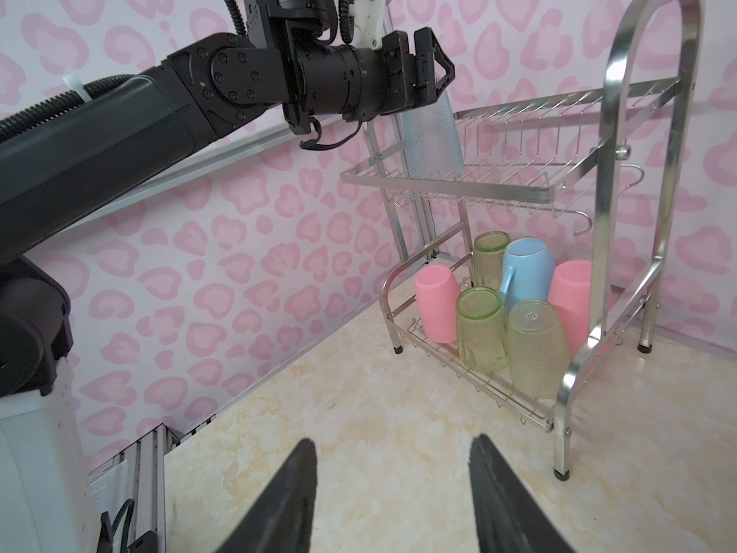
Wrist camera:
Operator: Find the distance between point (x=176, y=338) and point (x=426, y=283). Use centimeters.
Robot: 49.9
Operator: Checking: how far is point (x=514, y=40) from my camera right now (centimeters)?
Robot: 46.3
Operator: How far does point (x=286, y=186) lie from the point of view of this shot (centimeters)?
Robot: 65.9
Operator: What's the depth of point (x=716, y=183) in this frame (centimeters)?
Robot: 34.2
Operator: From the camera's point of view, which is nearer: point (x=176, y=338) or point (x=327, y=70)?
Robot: point (x=327, y=70)
